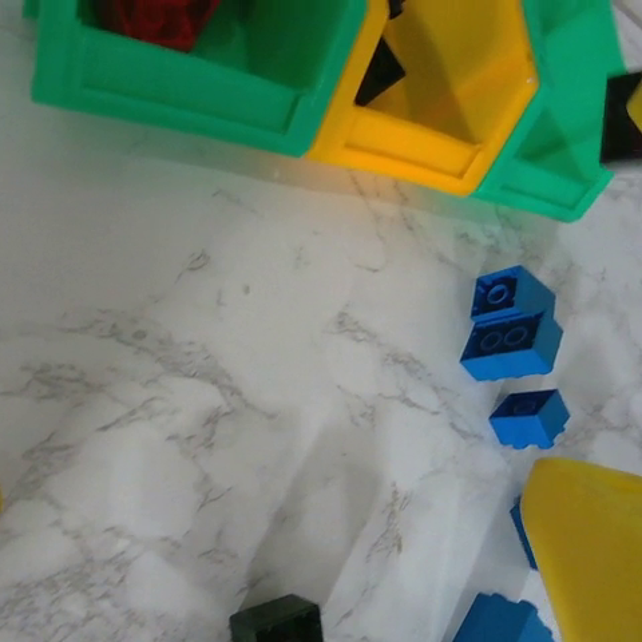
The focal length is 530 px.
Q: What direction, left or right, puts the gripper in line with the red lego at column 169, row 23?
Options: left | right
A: left
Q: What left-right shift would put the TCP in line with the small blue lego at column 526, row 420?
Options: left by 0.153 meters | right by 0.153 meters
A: right by 0.153 meters
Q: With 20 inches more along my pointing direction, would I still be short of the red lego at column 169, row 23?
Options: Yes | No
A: No
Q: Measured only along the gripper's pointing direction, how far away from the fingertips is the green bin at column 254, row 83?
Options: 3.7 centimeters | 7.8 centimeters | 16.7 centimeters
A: 16.7 centimeters
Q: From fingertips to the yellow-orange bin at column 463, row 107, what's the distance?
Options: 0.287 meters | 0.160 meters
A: 0.287 meters
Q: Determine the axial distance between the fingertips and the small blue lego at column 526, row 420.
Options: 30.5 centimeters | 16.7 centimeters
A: 16.7 centimeters
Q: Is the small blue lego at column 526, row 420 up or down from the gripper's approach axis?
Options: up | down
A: down
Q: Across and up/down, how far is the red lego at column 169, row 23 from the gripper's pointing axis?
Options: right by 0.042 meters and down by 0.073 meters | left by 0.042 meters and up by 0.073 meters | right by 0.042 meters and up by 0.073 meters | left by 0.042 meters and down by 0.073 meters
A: left by 0.042 meters and up by 0.073 meters
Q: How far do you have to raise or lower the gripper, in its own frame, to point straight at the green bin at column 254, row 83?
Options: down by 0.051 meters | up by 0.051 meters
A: up by 0.051 meters
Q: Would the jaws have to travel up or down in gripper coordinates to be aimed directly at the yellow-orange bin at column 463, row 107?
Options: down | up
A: up
